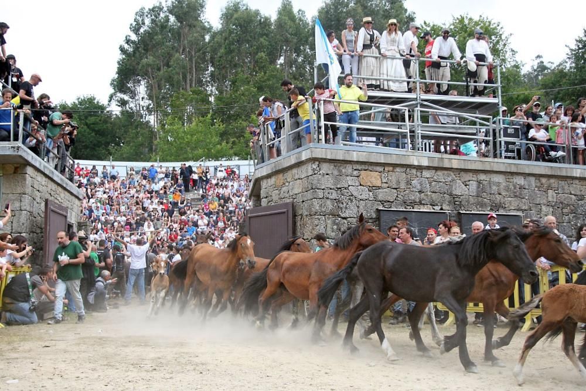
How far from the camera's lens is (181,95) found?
57000 mm

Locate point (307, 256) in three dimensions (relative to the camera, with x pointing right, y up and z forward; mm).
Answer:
(226, -961, 9906)

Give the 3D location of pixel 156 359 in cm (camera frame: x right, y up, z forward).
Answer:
(-162, -195, 747)

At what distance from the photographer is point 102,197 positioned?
32438mm

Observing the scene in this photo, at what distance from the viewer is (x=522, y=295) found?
36.9ft

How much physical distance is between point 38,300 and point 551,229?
1017 centimetres

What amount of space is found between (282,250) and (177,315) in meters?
3.49

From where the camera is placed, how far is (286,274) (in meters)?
10.0

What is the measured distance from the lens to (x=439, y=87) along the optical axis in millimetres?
16375

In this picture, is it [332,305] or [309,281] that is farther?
[332,305]

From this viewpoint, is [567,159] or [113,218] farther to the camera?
[113,218]

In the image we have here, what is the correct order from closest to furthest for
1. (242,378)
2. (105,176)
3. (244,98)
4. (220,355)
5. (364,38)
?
(242,378), (220,355), (364,38), (105,176), (244,98)

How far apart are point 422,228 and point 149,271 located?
10.5 metres

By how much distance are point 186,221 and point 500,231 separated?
70.6 ft

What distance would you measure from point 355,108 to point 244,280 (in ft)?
14.3

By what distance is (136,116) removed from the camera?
63.2 meters

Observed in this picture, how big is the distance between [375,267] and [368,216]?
15.8 ft

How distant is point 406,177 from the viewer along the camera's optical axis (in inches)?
528

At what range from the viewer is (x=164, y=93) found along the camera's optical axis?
200ft

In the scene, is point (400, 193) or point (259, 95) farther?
point (259, 95)

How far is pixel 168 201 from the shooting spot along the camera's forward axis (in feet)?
106

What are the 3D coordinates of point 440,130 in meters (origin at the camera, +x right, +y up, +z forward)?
(3.79, 1.67, 16.09)

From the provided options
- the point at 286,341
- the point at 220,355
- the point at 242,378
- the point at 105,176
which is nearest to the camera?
the point at 242,378
